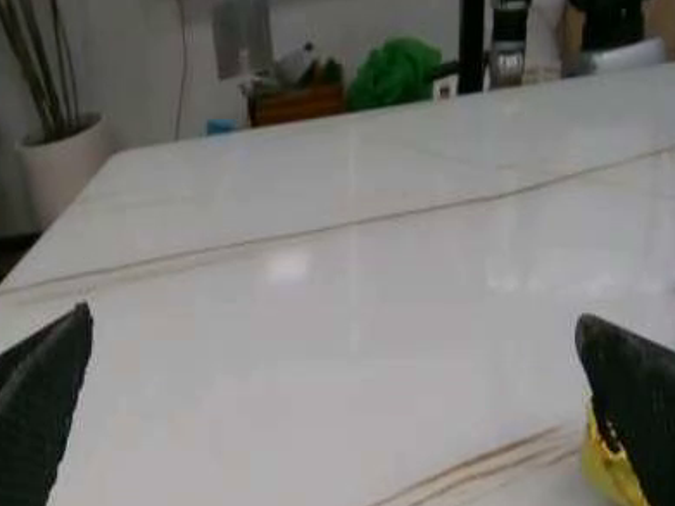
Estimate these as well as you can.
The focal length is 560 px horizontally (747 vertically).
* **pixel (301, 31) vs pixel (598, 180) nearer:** pixel (598, 180)
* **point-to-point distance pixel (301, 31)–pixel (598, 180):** 1.98 m
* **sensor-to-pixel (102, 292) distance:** 0.56 m
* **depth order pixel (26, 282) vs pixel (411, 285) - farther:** pixel (26, 282)
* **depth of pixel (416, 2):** 2.42 m
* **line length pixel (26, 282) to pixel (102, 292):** 0.12 m
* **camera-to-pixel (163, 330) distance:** 0.50 m
